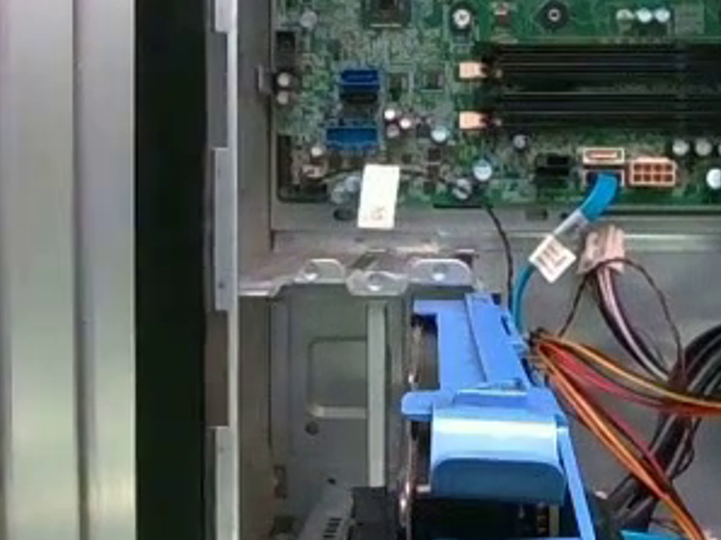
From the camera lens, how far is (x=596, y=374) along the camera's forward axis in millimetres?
362

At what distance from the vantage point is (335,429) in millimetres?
439

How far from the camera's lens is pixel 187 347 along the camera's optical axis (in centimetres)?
26.4

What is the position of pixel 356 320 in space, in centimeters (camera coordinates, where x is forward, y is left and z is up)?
(43.3, 0.1, -2.2)

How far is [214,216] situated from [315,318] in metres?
0.17

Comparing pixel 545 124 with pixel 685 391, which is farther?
pixel 545 124

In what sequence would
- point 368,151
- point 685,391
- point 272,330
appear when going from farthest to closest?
point 272,330 > point 368,151 > point 685,391

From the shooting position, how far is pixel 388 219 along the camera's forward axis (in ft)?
1.14

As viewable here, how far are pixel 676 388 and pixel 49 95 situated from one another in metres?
0.30

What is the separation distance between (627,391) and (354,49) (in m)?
0.18

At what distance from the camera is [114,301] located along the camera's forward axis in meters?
0.45

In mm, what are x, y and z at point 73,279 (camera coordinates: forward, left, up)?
(451, 131, -4)

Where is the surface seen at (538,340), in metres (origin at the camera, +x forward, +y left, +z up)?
(0.387, -0.072, -0.028)

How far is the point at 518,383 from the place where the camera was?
157mm

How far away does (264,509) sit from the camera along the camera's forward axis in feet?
1.38

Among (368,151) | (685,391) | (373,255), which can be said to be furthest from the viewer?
(368,151)

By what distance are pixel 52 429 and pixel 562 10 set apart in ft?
0.98

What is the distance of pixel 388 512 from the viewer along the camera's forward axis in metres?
0.14

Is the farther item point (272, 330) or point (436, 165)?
point (272, 330)

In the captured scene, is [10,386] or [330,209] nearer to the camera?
[330,209]

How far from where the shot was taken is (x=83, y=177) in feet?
1.46

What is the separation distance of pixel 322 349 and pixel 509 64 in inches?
5.94
